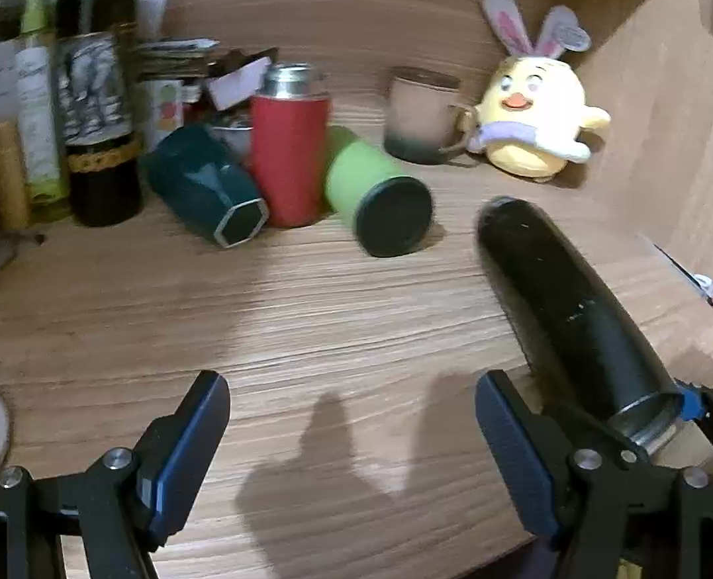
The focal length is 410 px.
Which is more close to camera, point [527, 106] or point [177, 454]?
point [177, 454]
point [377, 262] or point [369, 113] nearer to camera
point [377, 262]
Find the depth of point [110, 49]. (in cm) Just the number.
21.6
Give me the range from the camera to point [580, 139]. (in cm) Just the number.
50.6
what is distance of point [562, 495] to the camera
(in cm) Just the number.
6.4
